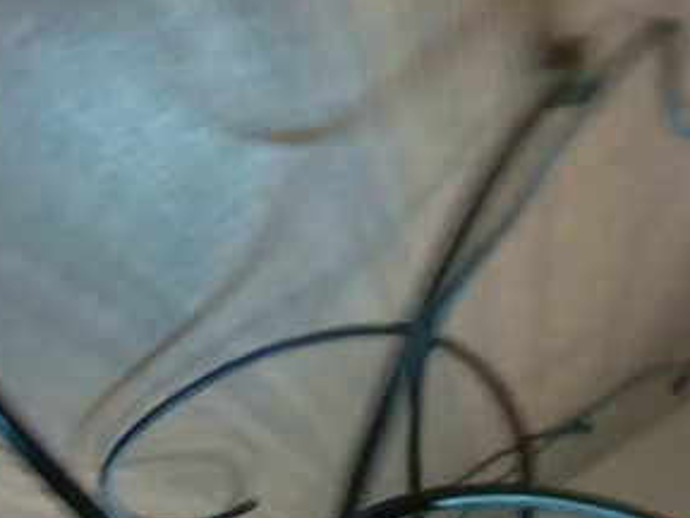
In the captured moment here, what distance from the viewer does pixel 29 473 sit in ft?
0.794

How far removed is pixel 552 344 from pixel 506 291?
119 millimetres

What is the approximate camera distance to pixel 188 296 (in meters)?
0.214

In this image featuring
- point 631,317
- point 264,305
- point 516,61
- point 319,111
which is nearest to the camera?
point 319,111

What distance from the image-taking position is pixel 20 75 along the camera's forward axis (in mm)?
135

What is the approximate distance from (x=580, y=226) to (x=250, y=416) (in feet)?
0.514

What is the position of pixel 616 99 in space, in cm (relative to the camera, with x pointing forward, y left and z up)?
(25.6, -8.9, 5.2)

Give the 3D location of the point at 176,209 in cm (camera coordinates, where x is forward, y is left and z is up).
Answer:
(18.3, 4.0, 1.1)

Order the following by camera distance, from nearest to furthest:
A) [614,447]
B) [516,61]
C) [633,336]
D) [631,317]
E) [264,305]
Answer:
[516,61]
[264,305]
[631,317]
[633,336]
[614,447]

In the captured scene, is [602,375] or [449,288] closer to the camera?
[449,288]

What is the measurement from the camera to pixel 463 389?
416 millimetres

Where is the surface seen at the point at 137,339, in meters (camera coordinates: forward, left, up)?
(0.216, 0.058, -0.022)

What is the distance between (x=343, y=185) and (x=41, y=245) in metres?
0.080

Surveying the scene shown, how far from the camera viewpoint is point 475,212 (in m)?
0.265

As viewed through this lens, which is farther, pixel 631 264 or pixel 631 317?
pixel 631 317

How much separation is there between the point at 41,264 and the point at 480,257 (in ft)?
0.561

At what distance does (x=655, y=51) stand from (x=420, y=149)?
0.087m

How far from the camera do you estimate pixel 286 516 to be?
0.426 meters

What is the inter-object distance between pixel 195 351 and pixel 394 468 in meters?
0.260

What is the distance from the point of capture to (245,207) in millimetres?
196

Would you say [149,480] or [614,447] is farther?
[614,447]

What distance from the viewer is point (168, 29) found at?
0.144 meters

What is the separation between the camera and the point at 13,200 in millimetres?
155
